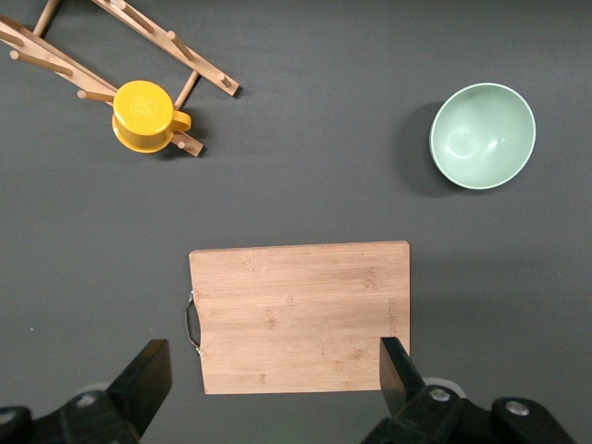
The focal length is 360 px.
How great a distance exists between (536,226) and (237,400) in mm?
546

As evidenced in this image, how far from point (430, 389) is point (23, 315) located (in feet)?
2.25

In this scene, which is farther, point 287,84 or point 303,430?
point 303,430

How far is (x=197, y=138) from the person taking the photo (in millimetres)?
525

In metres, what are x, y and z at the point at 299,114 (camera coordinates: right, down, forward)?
(0.001, -0.161, 0.515)

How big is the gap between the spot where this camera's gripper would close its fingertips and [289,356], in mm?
425

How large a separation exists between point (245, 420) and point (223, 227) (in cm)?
33.0

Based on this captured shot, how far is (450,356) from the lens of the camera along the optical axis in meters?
0.57

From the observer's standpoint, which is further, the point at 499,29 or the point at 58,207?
the point at 58,207

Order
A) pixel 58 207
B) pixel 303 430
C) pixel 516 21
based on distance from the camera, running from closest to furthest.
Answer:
pixel 516 21 → pixel 58 207 → pixel 303 430

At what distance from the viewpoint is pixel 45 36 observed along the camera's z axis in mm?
506

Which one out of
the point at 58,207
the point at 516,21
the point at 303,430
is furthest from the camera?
the point at 303,430

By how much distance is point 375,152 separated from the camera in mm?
521

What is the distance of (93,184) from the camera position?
54.1 centimetres

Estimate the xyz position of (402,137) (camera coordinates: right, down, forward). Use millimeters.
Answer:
(150, -128, 516)

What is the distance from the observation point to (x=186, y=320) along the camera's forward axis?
1.868 ft

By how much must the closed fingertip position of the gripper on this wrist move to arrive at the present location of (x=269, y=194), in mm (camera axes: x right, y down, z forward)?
(-33, -109, 372)

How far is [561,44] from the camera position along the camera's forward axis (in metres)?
0.49

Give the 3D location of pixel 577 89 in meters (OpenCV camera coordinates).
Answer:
(0.390, -0.191, 0.498)

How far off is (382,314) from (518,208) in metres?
0.26

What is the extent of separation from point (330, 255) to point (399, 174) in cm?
15.6

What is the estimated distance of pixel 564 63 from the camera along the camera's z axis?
0.49 meters

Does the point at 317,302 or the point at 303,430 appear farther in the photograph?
the point at 303,430

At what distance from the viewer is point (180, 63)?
50.7cm

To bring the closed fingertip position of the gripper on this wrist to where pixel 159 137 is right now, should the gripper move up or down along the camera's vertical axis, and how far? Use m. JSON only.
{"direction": "up", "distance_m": 0.173}

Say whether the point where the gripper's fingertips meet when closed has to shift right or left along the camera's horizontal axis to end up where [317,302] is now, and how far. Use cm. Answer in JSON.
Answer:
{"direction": "right", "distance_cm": 3.9}

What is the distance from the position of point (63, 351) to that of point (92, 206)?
253mm
